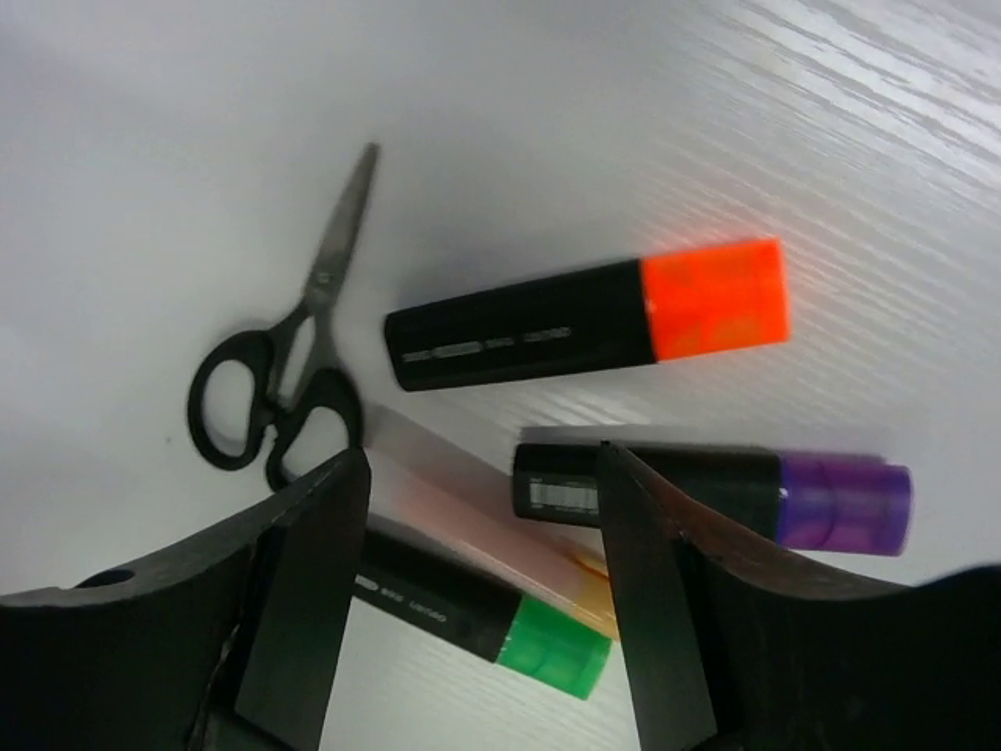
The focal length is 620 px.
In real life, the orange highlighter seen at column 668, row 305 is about 10.5 cm long.
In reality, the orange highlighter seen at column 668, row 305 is 2.7 cm wide.
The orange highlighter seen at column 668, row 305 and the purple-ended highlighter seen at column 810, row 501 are 6.7 cm apart.
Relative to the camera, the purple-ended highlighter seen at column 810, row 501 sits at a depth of 16.5 cm.
